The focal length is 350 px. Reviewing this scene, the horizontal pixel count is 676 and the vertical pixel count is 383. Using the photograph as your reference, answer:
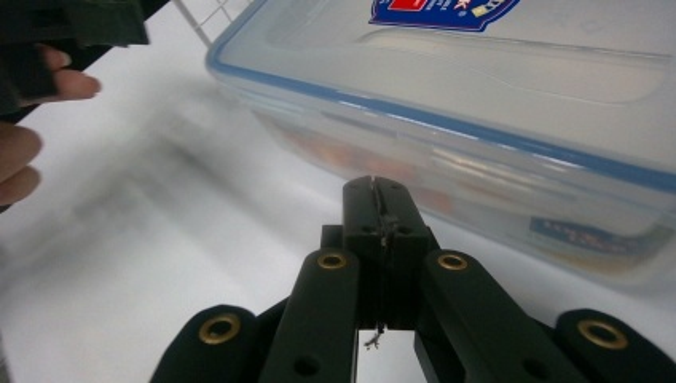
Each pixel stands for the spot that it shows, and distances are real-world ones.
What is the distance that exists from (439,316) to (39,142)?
255 mm

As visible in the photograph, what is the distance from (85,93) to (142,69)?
0.611 feet

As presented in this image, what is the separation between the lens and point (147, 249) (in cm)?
22.1

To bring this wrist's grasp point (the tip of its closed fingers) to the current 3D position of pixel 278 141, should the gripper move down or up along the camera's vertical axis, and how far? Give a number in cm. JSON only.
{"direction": "up", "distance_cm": 4.0}

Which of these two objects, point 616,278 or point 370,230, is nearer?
point 370,230

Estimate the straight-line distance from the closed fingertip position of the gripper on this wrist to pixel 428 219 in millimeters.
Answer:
69

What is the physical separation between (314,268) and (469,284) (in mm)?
30

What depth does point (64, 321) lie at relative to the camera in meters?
0.210

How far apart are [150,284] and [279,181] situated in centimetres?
9.8

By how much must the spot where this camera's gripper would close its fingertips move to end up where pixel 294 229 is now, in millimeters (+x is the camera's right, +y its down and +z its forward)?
(-33, 14, 80)

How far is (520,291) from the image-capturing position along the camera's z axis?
0.460 feet

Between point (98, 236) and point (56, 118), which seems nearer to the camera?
point (98, 236)

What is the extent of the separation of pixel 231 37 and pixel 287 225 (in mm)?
101

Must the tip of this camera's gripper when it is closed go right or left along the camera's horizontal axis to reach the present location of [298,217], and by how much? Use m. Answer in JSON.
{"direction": "left", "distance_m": 0.030}

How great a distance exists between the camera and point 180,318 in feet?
0.607

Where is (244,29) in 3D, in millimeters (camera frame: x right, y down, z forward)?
(-46, -80, 171)

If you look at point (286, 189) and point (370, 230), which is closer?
point (370, 230)

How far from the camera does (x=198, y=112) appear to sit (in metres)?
0.286

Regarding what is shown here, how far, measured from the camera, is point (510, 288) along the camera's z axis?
14.2 centimetres

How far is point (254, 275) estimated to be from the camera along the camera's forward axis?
0.185 metres

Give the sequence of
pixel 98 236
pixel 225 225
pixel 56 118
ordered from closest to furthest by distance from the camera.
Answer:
pixel 225 225
pixel 98 236
pixel 56 118

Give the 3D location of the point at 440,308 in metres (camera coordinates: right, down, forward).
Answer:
(0.020, 0.023, 0.066)

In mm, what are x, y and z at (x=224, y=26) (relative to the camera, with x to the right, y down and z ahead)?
(-116, -169, 353)

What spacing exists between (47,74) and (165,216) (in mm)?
102

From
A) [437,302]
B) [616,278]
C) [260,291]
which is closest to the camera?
[437,302]

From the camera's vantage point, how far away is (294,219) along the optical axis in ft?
0.644

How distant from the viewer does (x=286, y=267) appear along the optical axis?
0.181 metres
